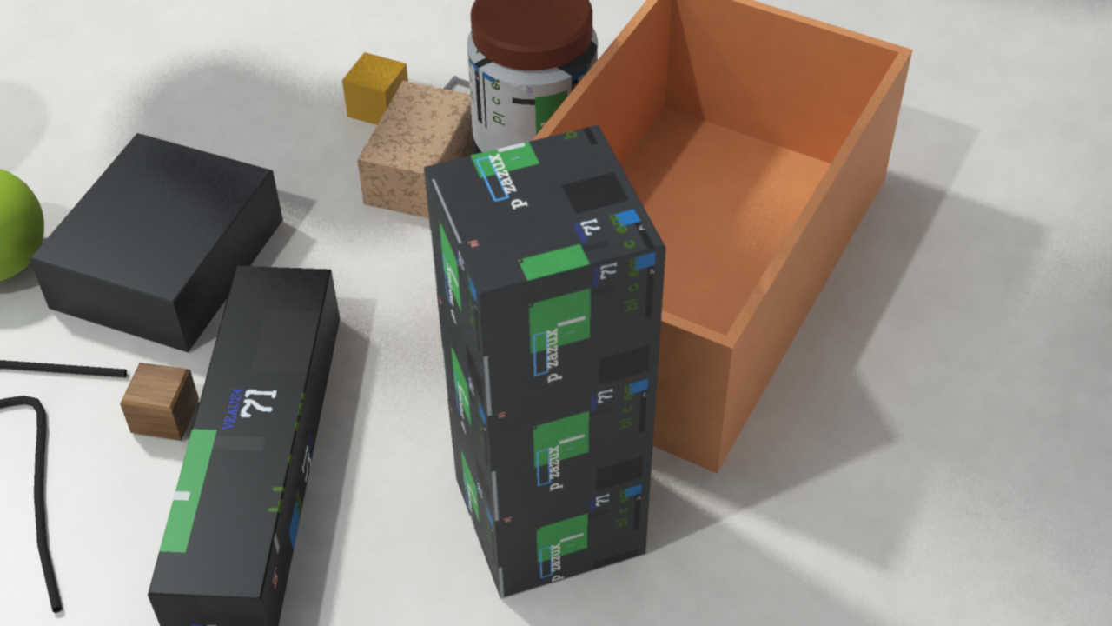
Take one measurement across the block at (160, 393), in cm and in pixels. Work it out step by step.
True size ~ 3.2 cm
Edge pixels: (154, 435), (164, 366)
Size in pixels = sqrt((164 - 154)**2 + (435 - 366)**2) = 70 px
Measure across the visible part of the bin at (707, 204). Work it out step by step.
True size ~ 15.9 cm
Edge pixels: (552, 116), (829, 274)
Size in pixels = sqrt((829 - 552)**2 + (274 - 116)**2) = 319 px
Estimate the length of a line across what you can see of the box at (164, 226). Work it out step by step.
True size ~ 10.5 cm
Edge pixels: (96, 323), (217, 154)
Size in pixels = sqrt((217 - 96)**2 + (323 - 154)**2) = 208 px
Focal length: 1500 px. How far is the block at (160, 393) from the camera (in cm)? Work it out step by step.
Distance from the camera = focal length * true size / size in pixels = 1500 * 3.2 / 70 = 68.6 cm
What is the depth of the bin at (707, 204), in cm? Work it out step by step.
Distance from the camera = focal length * true size / size in pixels = 1500 * 15.9 / 319 = 74.8 cm
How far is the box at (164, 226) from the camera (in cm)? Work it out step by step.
Distance from the camera = focal length * true size / size in pixels = 1500 * 10.5 / 208 = 75.7 cm
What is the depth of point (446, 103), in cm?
80.0
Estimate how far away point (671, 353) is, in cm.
63.7
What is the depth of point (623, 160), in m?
0.811
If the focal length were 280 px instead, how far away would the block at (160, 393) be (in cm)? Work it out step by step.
Distance from the camera = focal length * true size / size in pixels = 280 * 3.2 / 70 = 12.8 cm
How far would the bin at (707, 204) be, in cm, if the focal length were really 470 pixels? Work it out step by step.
Distance from the camera = focal length * true size / size in pixels = 470 * 15.9 / 319 = 23.4 cm
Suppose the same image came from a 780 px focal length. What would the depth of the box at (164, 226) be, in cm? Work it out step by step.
Distance from the camera = focal length * true size / size in pixels = 780 * 10.5 / 208 = 39.4 cm
